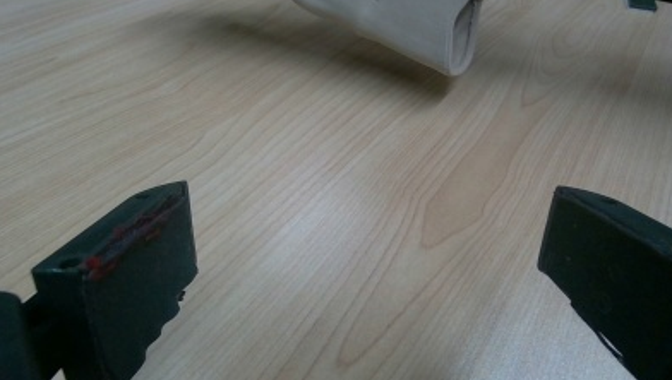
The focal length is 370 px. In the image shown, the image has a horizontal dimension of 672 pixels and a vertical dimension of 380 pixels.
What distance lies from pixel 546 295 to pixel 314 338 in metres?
0.088

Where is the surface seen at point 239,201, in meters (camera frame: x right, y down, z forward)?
(-0.044, 0.005, 0.170)

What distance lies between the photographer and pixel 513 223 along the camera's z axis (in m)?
0.164

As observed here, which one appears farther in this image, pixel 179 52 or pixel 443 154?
pixel 179 52

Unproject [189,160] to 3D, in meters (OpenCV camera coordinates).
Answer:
(-0.075, -0.015, 0.188)

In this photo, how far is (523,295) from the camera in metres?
0.140

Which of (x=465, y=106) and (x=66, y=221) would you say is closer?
(x=66, y=221)

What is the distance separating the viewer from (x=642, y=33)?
29.3cm

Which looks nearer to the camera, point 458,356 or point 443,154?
point 458,356

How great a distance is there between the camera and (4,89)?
22.9 cm

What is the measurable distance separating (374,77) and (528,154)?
0.347 feet

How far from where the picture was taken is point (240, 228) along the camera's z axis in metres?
0.159

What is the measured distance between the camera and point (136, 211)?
74 mm

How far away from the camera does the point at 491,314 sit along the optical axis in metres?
0.135

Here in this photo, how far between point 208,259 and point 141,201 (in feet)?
0.244

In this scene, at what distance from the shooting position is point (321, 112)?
21.7 centimetres

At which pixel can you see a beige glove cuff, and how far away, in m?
[407, 14], 0.203 m

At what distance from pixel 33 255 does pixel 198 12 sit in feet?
0.793
